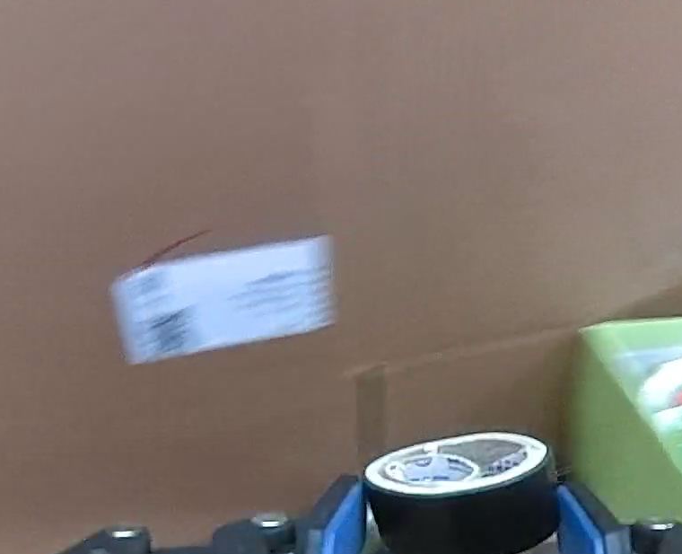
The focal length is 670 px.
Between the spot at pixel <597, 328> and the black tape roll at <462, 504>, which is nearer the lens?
the black tape roll at <462, 504>
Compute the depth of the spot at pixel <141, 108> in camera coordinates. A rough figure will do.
~22 centimetres
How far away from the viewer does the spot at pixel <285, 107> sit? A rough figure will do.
~24 centimetres
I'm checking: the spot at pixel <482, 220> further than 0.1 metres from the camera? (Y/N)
Y
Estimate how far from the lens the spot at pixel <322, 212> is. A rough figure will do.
~26 centimetres
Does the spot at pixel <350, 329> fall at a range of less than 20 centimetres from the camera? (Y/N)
N
